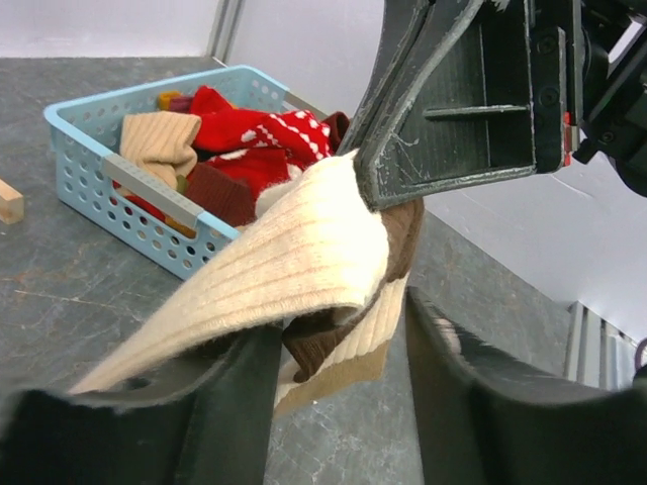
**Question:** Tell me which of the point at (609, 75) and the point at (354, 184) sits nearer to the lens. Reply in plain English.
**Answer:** Closer: the point at (354, 184)

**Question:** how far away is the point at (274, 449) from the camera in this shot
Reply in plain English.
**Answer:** The point at (274, 449) sits about 29.3 cm away.

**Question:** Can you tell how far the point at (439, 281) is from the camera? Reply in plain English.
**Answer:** About 52.0 cm from the camera.

